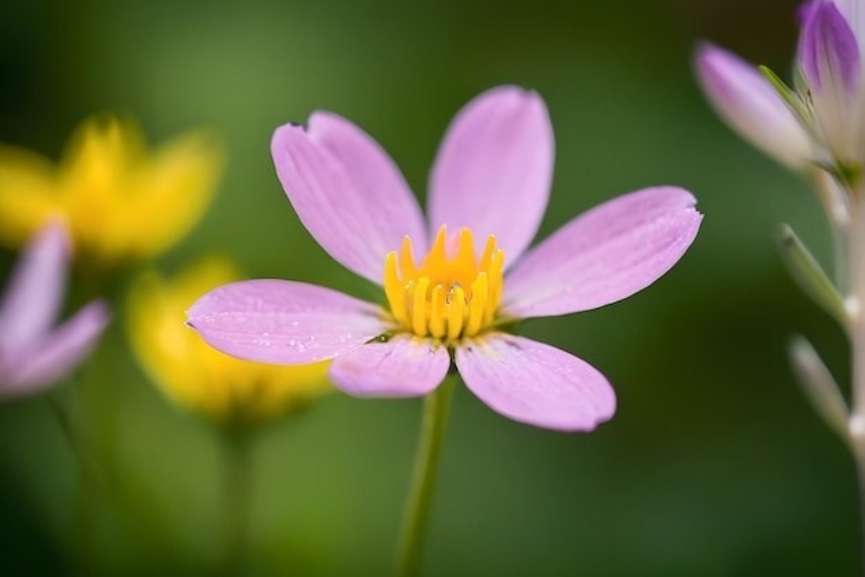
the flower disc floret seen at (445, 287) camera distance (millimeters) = 176
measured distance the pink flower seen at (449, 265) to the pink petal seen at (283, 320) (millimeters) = 21
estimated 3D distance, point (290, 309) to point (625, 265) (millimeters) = 32
